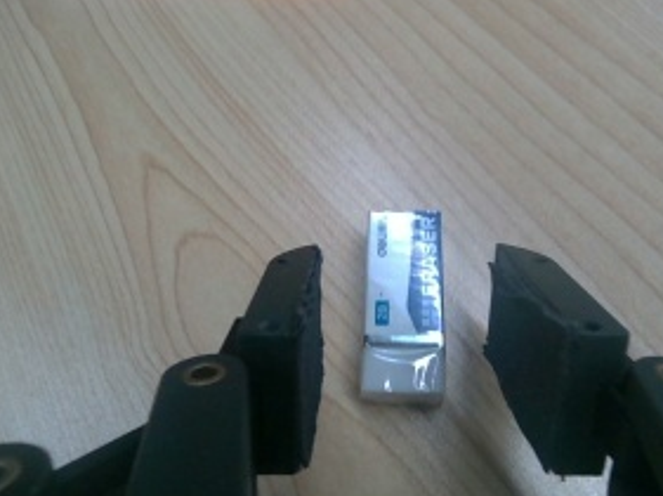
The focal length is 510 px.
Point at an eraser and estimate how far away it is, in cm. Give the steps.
Pixel: (402, 367)
Edge pixels: (403, 213), (403, 402)
Apparent size = 402 - 213 = 189 px
Real size ≈ 4.3 cm
Distance from the camera = focal length * real size / apparent size = 510 * 4.3 / 189 = 11.6 cm
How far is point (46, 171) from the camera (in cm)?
15.0
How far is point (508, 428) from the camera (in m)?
0.110
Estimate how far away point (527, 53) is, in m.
0.157
